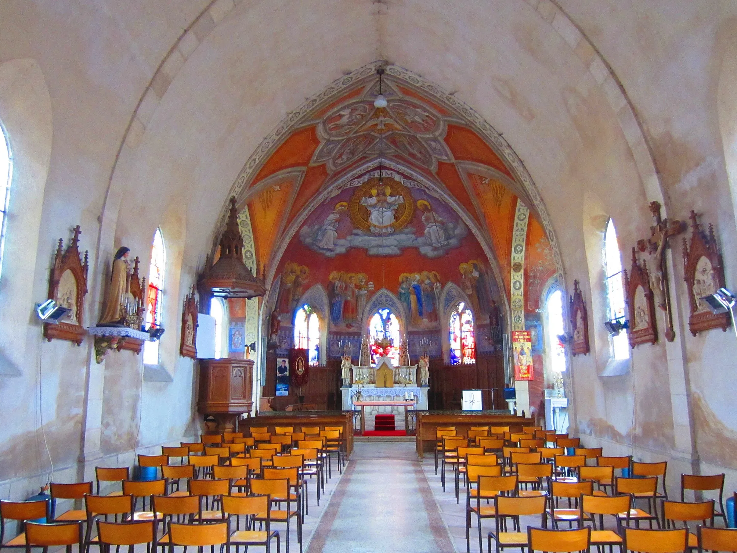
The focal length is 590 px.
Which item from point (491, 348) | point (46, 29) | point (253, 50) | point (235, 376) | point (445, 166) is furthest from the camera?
point (491, 348)

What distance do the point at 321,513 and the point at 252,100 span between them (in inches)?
398

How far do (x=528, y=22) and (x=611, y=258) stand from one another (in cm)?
571

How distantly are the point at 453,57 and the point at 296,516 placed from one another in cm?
1169

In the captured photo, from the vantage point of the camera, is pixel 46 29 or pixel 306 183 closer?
pixel 46 29

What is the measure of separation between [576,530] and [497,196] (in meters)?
17.8

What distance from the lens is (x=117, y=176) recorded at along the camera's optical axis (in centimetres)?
1093

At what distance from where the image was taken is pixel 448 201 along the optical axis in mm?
23511

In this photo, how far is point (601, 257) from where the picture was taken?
1440 cm

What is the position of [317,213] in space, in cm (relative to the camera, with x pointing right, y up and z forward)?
(-229, 283, 2662)

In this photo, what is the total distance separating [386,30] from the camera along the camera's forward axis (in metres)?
15.5

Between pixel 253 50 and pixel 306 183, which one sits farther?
pixel 306 183

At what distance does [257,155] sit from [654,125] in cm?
1048

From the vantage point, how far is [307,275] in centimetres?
2826

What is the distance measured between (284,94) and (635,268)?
9781 millimetres

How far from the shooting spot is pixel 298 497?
7200 mm

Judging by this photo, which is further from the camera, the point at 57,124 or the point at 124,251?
the point at 124,251

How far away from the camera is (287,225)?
2261cm

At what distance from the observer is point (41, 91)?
29.0 feet

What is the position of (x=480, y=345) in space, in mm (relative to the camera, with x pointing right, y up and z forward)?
(5138, -3174, 27205)

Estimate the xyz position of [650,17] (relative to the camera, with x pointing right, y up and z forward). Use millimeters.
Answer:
(4412, 4039, 9304)

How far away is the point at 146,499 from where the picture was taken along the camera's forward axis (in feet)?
34.8

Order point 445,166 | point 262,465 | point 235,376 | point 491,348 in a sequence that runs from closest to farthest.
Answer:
1. point 262,465
2. point 235,376
3. point 445,166
4. point 491,348
